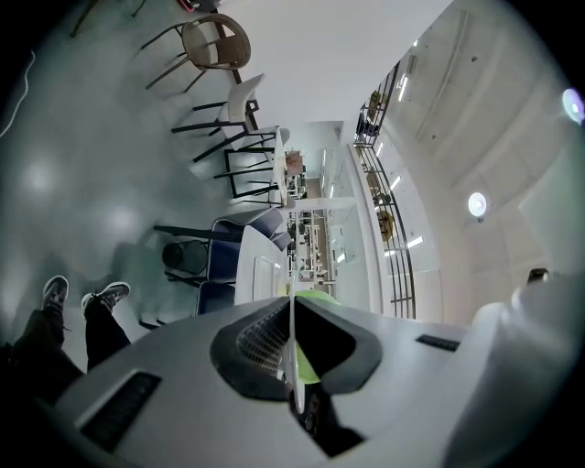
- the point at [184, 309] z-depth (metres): 0.89
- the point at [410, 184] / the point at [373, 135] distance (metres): 2.34
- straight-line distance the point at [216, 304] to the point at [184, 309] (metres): 0.46
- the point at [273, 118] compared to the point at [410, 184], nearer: point at [273, 118]
